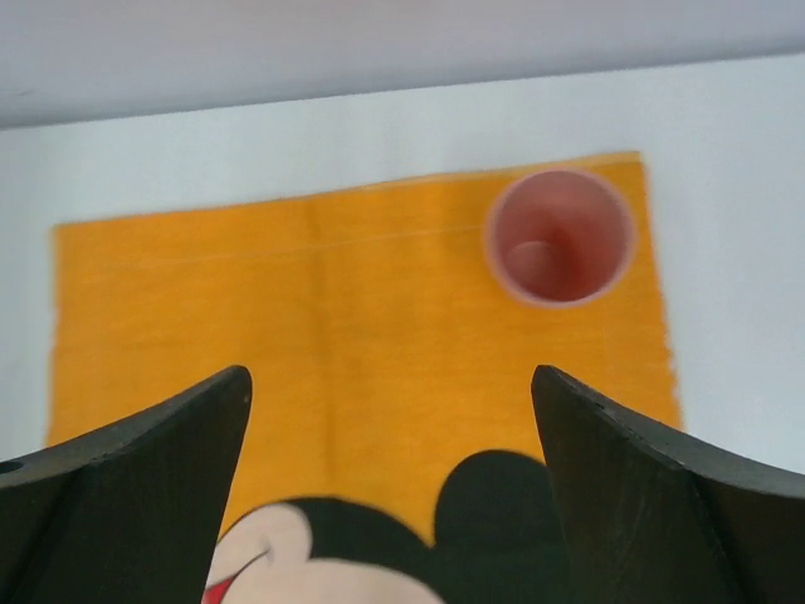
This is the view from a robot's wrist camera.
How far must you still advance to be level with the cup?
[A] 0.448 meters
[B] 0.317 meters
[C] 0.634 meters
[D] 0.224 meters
D
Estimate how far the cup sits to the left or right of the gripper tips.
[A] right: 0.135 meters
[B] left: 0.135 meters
A
